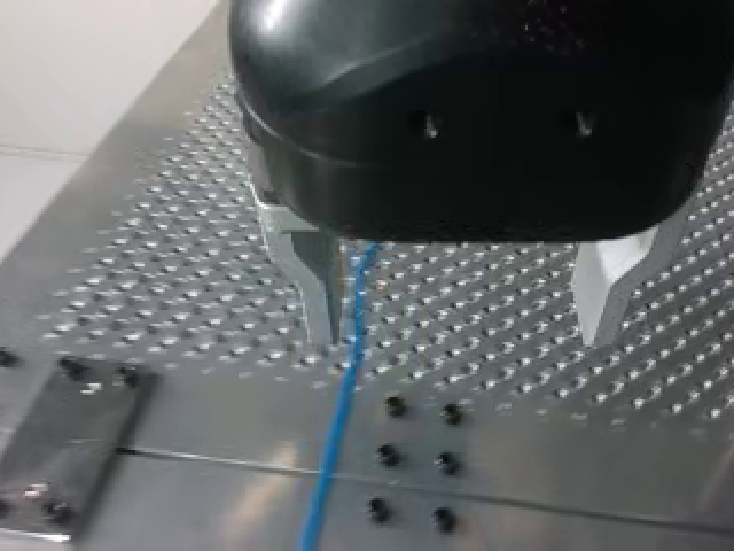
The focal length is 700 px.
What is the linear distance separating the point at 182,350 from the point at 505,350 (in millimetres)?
183

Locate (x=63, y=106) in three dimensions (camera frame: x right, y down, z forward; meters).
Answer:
(-0.690, -0.383, 1.652)

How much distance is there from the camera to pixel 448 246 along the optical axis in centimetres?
46.4

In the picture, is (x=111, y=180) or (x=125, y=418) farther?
(x=111, y=180)

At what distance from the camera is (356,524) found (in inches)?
12.36

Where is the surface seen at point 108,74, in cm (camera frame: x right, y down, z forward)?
(-55.7, -43.4, 156.9)

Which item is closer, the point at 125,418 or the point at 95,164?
the point at 125,418

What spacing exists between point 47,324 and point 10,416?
0.064 meters

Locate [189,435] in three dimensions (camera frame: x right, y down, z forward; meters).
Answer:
(-0.088, 0.079, 0.350)

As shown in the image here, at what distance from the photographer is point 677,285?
0.437 metres

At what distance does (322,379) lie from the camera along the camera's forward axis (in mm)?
376

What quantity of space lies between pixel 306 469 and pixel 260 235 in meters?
0.186

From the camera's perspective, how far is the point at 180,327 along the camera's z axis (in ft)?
1.331

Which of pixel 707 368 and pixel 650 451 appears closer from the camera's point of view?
pixel 650 451

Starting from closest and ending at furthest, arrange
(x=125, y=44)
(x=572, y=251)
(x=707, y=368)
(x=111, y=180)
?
(x=707, y=368) → (x=572, y=251) → (x=111, y=180) → (x=125, y=44)

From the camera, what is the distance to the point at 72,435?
34.5 centimetres

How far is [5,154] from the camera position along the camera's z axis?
1.772m

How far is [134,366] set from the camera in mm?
377

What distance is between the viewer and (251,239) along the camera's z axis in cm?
46.7

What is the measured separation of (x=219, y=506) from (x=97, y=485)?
0.057 metres

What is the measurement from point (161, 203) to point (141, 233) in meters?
0.036

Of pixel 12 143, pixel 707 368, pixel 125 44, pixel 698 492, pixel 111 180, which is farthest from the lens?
pixel 12 143

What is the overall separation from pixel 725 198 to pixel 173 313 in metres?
0.401
